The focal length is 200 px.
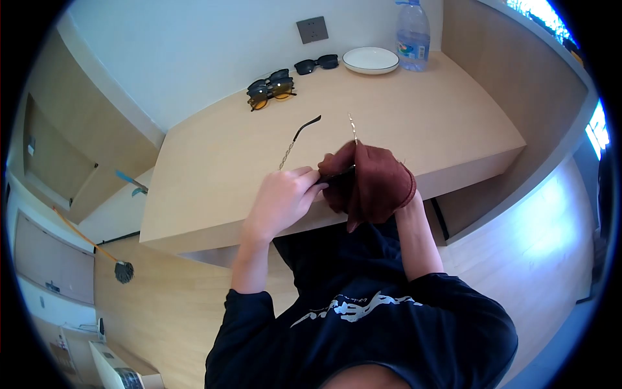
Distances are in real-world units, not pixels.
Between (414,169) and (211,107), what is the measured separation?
651 millimetres

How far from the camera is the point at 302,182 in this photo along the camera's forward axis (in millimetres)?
269

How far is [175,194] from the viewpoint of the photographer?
447mm

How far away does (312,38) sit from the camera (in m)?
0.46

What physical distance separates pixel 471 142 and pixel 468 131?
0.108 feet

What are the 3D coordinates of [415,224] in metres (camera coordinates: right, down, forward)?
(0.174, 0.052, 0.293)

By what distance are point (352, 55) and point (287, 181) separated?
489mm

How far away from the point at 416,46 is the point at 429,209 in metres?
0.92

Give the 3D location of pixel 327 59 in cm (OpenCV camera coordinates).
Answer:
(5.8, -42.4, 52.7)

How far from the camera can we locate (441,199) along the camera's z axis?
880 millimetres

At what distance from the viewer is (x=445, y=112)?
36.8 cm

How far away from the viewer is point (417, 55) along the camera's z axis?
39.7 centimetres

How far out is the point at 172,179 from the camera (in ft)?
1.58

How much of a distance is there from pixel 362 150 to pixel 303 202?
0.353 feet

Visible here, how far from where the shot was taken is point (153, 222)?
16.69 inches

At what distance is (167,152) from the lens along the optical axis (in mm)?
554

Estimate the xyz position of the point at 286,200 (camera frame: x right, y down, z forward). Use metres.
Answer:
(-0.030, 0.010, 0.264)
